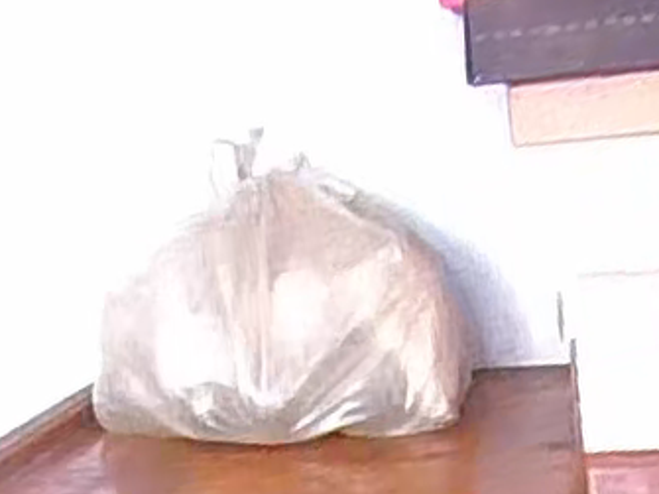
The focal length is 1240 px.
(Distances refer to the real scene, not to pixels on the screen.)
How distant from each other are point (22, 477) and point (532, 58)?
1.347ft

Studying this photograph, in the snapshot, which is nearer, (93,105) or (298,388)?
(298,388)

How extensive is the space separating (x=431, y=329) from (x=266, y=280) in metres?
0.110

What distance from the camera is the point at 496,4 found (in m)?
0.717

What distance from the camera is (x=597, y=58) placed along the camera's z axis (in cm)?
72.4

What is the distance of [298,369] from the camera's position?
773mm

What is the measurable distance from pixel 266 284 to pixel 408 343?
3.85 inches

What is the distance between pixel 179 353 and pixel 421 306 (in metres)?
0.166

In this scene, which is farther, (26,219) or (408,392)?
(26,219)

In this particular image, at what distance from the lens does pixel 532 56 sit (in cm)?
72.3

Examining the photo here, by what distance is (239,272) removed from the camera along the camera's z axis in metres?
0.797

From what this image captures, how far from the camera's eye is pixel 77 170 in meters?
1.238

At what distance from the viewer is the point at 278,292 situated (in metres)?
0.789

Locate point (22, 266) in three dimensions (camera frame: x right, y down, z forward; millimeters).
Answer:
(-317, 20, 1266)

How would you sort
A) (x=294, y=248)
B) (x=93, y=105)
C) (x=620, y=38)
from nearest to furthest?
(x=620, y=38)
(x=294, y=248)
(x=93, y=105)

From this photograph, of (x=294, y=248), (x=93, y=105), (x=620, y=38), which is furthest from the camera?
(x=93, y=105)

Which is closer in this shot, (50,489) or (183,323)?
(50,489)

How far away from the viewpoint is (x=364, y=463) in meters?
0.764

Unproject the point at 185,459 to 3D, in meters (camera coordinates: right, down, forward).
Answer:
(-0.091, 0.135, 0.775)

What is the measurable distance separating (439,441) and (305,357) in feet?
0.337

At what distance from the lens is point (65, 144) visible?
123.3 cm

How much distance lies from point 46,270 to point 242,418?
0.553 m

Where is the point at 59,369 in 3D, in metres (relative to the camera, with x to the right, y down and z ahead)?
(-0.282, 0.128, 1.279)
